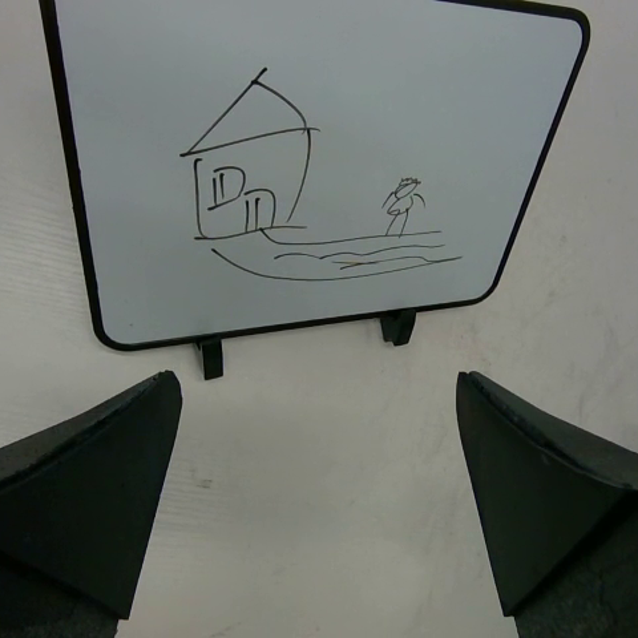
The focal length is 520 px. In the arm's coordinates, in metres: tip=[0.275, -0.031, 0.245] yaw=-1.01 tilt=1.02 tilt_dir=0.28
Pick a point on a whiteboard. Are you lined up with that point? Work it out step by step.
Whiteboard: pixel (287, 162)
Spot straight below the gripper: (204, 371)
Gap right in the picture ≈ 0.032 m
Gap up in the picture ≈ 0.117 m
Picture right, in the arm's axes = (cos(yaw), sin(yaw)) = (cos(-1.01), sin(-1.01)) = (0.532, -0.847)
Picture up, in the arm's axes = (-sin(yaw), cos(yaw)) = (0.847, 0.532)
Move = gap right * picture right + gap up * picture up = 0.032 * (0.532, -0.847) + 0.117 * (0.847, 0.532) = (0.116, 0.035) m
New position = tip + move = (0.275, -0.031) + (0.116, 0.035) = (0.391, 0.004) m
Length of the move = sqrt(0.116^2 + 0.035^2) = 0.121 m
Lined up (within 0.02 m)? 0.121 >= 0.02, so no
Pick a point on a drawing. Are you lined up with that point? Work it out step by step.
Drawing: pixel (246, 198)
Spot straight below the gripper: (204, 371)
Gap right in the picture ≈ 0.012 m
Gap up in the picture ≈ 0.098 m
Picture right, in the arm's axes = (cos(yaw), sin(yaw)) = (cos(-1.01), sin(-1.01)) = (0.532, -0.847)
Picture up, in the arm's axes = (-sin(yaw), cos(yaw)) = (0.847, 0.532)
Move = gap right * picture right + gap up * picture up = 0.012 * (0.532, -0.847) + 0.098 * (0.847, 0.532) = (0.089, 0.042) m
New position = tip + move = (0.275, -0.031) + (0.089, 0.042) = (0.364, 0.011) m
Length of the move = sqrt(0.089^2 + 0.042^2) = 0.098 m
Lined up (within 0.02 m)? 0.098 >= 0.02, so no
